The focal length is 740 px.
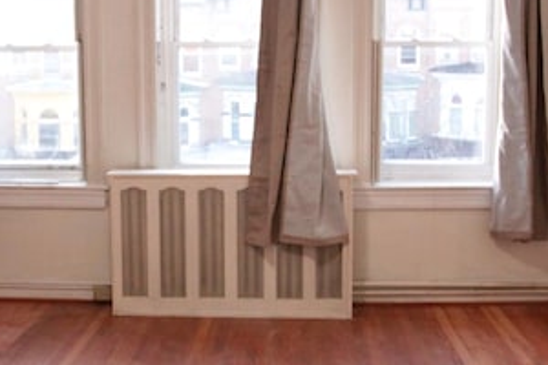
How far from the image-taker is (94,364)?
130 inches

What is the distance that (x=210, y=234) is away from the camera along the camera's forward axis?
3930mm

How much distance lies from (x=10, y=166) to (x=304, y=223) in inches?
68.1

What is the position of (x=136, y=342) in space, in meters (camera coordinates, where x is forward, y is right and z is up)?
(3.58, -0.67, -0.77)

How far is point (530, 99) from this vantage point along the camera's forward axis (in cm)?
397

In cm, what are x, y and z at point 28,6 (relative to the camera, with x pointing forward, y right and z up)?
(406, -139, 100)

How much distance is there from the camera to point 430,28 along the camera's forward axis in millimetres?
4141

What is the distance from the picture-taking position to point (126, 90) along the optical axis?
4054 mm

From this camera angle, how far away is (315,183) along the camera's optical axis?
3.85 metres

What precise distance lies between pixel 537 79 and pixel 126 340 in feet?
8.15

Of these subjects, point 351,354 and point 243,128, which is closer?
point 351,354

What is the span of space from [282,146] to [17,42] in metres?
1.63

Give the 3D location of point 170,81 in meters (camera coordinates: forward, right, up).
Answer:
(4.11, -0.58, 0.57)

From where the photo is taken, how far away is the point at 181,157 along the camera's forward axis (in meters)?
4.20

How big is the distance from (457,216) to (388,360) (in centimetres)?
110

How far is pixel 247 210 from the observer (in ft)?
12.8

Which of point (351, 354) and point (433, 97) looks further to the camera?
point (433, 97)

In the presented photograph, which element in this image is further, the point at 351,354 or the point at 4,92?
the point at 4,92

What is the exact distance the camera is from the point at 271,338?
3679mm

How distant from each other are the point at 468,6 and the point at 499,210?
112 centimetres

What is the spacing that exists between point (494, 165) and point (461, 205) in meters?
0.28
